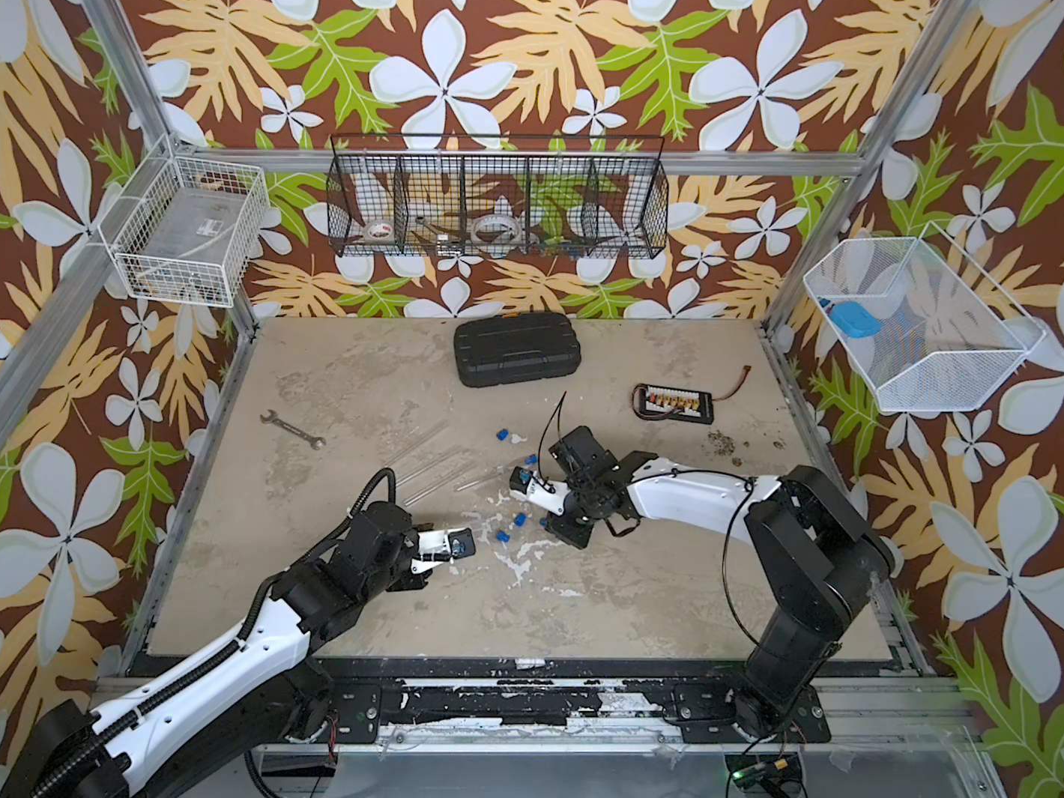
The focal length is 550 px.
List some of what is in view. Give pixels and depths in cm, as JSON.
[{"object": "battery charging board with wires", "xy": [651, 400], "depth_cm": 107.9}, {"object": "white mesh basket", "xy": [930, 334], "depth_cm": 82.6}, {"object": "white wire basket", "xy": [185, 226], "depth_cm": 87.0}, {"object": "blue object in basket", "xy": [856, 321], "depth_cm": 87.2}, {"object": "black base rail", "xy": [512, 702], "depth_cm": 76.8}, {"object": "small steel wrench", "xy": [271, 416], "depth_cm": 107.6}]
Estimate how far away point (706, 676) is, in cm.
80.1
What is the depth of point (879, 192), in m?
0.942
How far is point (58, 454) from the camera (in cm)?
70.4
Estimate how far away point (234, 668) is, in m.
0.501
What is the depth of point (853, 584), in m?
0.478
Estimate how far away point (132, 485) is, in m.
0.858
